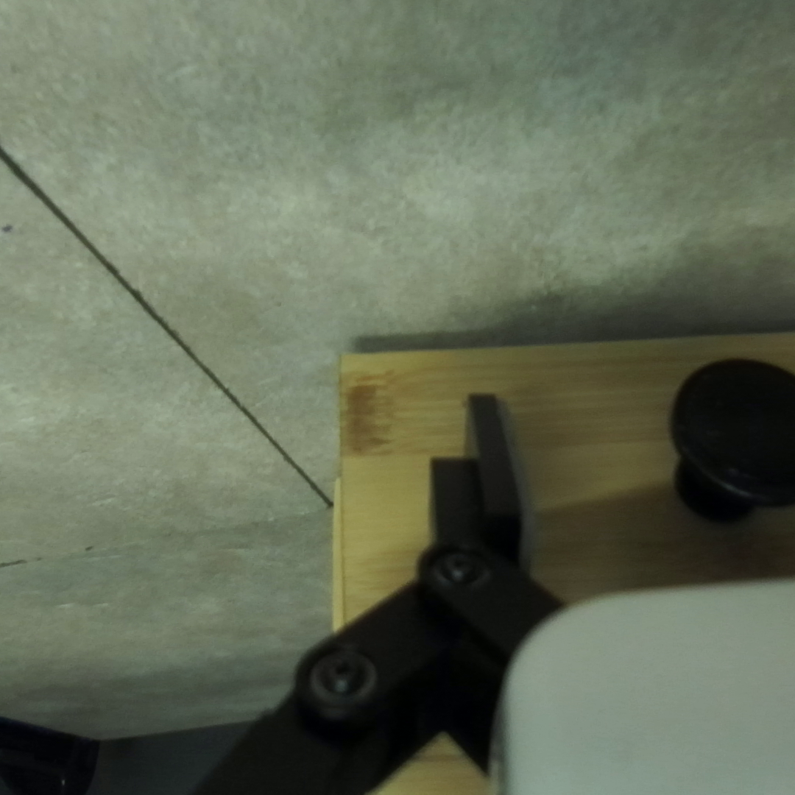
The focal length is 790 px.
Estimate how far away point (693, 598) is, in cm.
8.0
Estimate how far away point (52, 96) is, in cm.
13.2
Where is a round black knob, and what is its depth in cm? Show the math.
Location: (756, 431)
Edge pixels: (730, 359), (771, 505)
Apparent size = sqrt((771 - 730)^2 + (505 - 359)^2) = 152 px
Real size ≈ 3.1 cm
Distance from the camera = focal length * real size / apparent size = 790 * 3.1 / 152 = 16.1 cm
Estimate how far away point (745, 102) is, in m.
0.142
